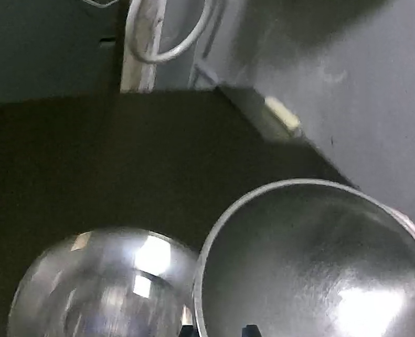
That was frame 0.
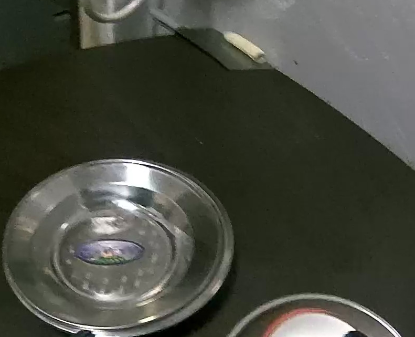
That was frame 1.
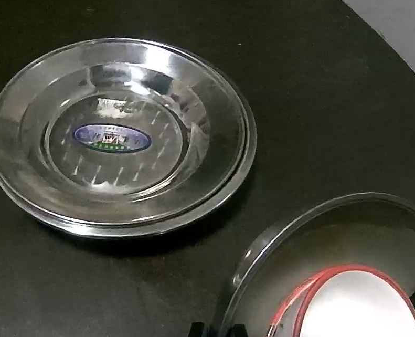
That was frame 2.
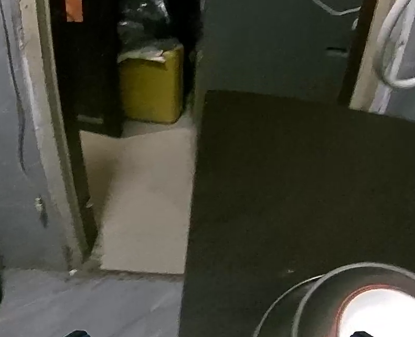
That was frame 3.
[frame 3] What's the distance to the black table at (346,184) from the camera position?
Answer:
39.1 cm
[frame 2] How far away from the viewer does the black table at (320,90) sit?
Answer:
33.5 cm
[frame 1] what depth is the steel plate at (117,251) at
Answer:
28.0 cm
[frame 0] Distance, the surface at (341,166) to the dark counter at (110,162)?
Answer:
31.2 cm
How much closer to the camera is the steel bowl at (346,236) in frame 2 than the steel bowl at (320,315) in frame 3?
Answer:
4.8 cm
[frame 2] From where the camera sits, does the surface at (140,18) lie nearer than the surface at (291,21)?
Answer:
yes
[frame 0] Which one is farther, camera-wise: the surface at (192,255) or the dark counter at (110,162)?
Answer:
the dark counter at (110,162)
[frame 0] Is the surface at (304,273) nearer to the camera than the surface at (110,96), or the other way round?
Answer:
the surface at (304,273)
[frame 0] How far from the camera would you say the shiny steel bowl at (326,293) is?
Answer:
17.5 cm
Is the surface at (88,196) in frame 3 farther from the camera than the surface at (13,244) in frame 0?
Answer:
yes
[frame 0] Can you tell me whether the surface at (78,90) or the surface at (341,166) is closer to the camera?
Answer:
the surface at (341,166)
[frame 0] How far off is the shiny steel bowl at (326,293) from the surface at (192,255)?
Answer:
14.7 cm
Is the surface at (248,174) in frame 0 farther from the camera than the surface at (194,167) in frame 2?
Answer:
yes
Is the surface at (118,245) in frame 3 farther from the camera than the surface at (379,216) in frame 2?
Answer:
yes
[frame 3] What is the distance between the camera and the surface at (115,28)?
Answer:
151.1 cm
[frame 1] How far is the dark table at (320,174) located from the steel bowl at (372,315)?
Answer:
20.2 cm
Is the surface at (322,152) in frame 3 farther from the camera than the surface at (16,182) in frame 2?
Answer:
yes
